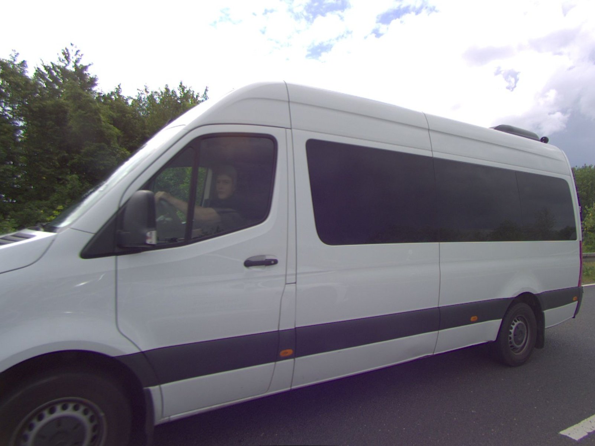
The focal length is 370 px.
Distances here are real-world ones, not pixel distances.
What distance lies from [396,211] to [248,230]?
134 cm

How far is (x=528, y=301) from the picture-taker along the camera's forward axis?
13.5ft

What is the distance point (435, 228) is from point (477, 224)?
2.27 ft

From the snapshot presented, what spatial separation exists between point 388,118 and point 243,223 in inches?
64.1

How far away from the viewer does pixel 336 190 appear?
3151mm

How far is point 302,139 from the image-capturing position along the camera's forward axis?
3.37 metres

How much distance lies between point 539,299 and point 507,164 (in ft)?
5.14

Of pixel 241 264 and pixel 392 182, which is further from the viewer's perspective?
pixel 392 182

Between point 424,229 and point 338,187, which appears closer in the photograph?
point 338,187

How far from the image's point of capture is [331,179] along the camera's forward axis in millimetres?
3019

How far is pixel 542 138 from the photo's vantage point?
500cm

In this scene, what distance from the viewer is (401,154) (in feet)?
10.7

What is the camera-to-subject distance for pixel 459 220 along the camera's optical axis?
3365mm

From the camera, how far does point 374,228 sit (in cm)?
302

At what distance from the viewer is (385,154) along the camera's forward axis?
316 centimetres

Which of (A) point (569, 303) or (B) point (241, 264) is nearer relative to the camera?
(B) point (241, 264)

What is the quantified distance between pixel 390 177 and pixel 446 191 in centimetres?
71

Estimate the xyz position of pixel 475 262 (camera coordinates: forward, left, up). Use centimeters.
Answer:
(365, -179, -38)

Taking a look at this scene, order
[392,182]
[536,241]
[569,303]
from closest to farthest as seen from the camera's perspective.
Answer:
[392,182], [536,241], [569,303]

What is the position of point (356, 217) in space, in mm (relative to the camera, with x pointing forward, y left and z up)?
(3105, -505, 43)

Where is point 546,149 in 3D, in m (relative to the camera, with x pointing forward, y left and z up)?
(4.62, -3.16, 0.90)

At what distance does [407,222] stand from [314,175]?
3.38 feet

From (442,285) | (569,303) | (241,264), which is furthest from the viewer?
(569,303)
